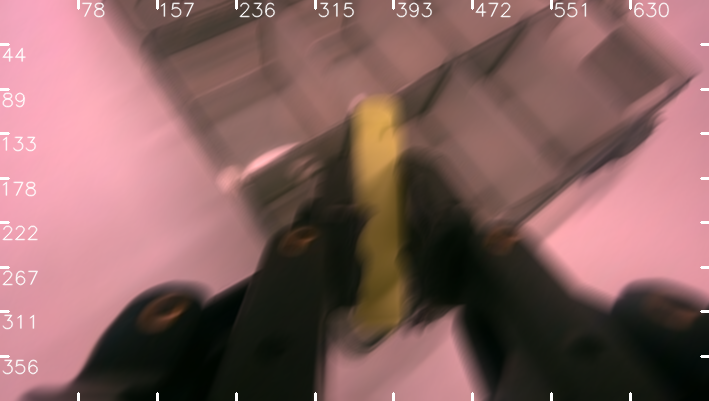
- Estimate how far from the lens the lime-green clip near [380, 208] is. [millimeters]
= 97
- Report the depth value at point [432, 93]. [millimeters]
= 158
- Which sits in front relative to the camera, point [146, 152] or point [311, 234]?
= point [311, 234]
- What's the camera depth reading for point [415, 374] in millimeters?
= 142
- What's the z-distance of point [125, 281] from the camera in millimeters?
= 137
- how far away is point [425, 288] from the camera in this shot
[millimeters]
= 82
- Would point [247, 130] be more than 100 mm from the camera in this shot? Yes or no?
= Yes
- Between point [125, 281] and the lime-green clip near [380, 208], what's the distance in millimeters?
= 106
